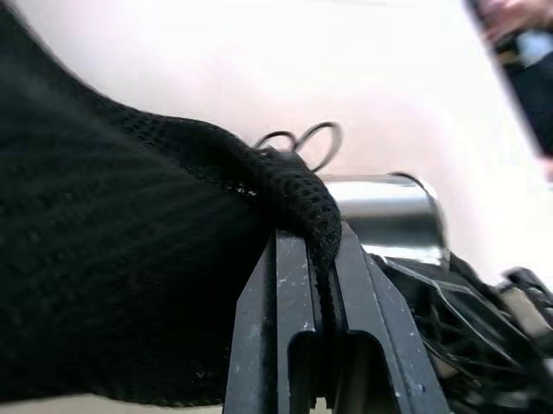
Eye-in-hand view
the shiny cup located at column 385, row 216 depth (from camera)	11.3 cm
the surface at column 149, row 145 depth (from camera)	10.4 cm
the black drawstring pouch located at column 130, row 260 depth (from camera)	7.0 cm
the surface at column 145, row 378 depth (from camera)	7.2 cm
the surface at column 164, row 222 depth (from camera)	7.8 cm
